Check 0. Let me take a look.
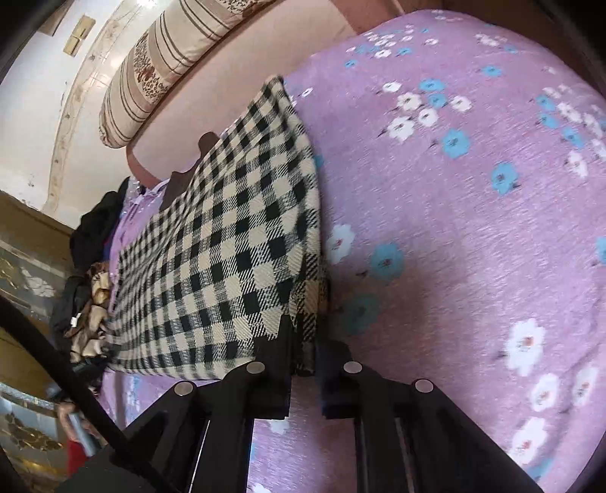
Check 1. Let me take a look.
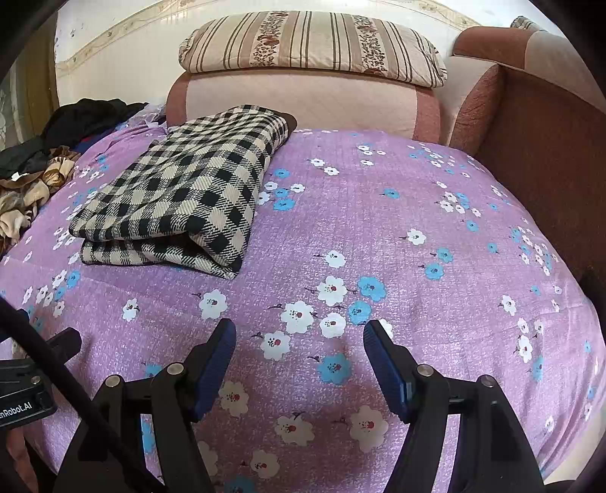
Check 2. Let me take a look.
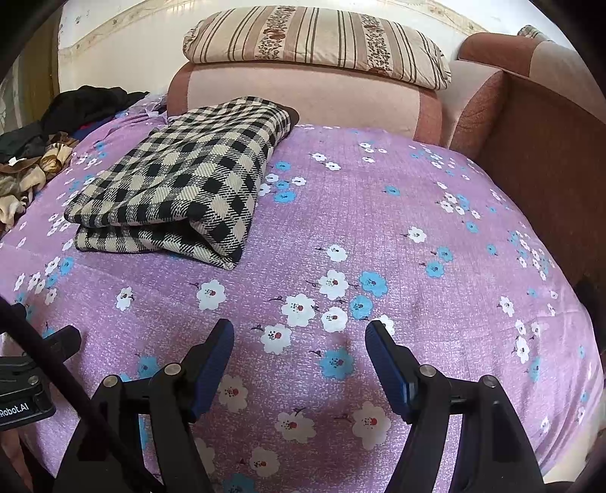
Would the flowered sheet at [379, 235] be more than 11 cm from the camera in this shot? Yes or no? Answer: yes
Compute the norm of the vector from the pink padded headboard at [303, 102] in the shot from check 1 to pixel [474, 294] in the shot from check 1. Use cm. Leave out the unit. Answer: 55.0
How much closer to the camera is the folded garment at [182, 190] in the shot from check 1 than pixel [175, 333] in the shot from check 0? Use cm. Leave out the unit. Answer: 3.1
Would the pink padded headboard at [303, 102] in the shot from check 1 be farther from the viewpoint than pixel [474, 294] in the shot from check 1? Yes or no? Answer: yes
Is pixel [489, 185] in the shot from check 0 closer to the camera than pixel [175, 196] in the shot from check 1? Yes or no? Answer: yes
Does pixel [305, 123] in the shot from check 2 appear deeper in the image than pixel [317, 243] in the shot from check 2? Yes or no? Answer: yes
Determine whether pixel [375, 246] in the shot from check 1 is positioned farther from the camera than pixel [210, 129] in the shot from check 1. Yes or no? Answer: no
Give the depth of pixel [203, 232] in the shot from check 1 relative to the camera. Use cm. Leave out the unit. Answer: 15.1
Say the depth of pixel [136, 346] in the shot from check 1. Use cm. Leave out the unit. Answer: 13.0
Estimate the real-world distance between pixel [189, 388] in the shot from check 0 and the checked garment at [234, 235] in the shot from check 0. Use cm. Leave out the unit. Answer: 12.9
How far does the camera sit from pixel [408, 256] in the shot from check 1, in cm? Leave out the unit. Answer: 20.7
